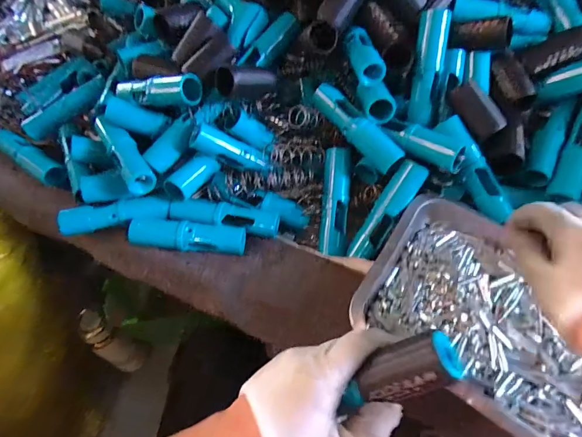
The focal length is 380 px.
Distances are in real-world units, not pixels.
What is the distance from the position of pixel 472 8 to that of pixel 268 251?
1.180ft

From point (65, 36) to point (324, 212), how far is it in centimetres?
47.4

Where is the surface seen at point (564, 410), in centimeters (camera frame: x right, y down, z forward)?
(21.7, 15.2, 30.0)

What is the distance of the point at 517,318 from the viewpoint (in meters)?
0.340

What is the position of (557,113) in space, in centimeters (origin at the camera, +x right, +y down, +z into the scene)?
(29.0, -11.4, 41.2)

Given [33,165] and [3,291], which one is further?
[3,291]

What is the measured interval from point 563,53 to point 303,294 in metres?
0.390

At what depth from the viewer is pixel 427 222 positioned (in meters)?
0.393

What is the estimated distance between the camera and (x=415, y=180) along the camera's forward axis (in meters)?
0.395

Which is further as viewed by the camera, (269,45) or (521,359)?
(269,45)

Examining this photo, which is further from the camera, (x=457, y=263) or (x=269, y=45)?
(x=269, y=45)

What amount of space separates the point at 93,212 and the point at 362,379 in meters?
0.323

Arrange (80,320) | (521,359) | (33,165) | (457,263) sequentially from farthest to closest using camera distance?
(80,320) > (33,165) > (457,263) > (521,359)

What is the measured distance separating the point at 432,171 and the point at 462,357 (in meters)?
0.182

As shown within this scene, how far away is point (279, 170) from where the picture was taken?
42.7 centimetres

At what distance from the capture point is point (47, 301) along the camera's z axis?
65.1cm

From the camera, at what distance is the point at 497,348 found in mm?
331

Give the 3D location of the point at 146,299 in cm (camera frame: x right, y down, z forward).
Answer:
(-32.3, 17.9, 84.3)

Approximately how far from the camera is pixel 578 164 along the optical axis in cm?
39.6

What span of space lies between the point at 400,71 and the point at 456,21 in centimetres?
9.6

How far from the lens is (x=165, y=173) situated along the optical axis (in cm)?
41.3

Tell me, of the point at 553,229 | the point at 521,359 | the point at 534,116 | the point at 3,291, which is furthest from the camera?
the point at 3,291

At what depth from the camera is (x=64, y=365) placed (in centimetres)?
73.9
